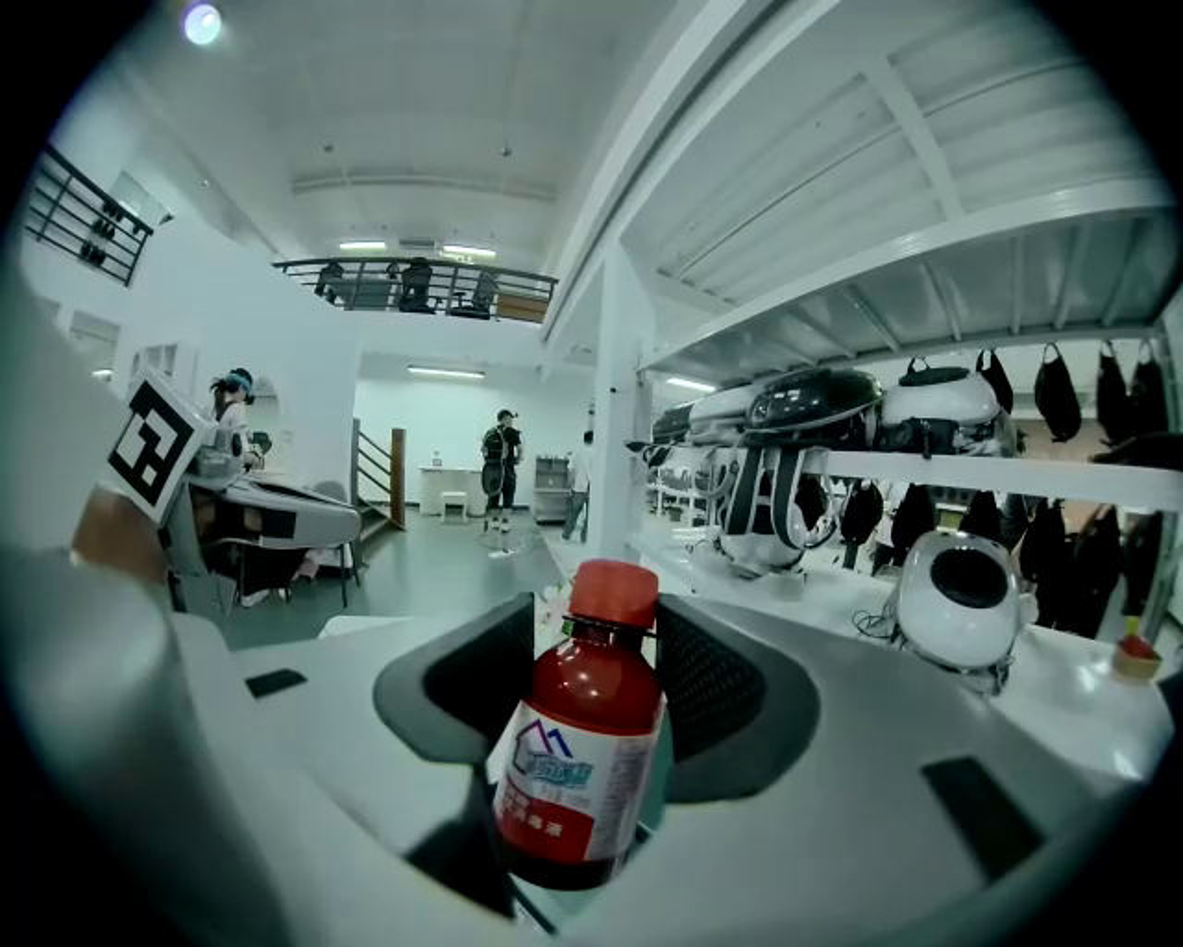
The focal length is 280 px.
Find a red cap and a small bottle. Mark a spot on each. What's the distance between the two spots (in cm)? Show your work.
Red cap: at (610, 590), depth ≈ 8.9 cm
Small bottle: at (588, 718), depth ≈ 7.0 cm
Offset across the image ≈ 3.8 cm
Depth offset = 8.9 − 7.0 = 1.9 cm
Straight-line distance = √(offset across the image² + depth offset²) = √(3.8² + 1.9²) = 4.2 cm
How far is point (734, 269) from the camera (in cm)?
177.1
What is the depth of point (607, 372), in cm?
140.8
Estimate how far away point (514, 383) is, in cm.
471.4
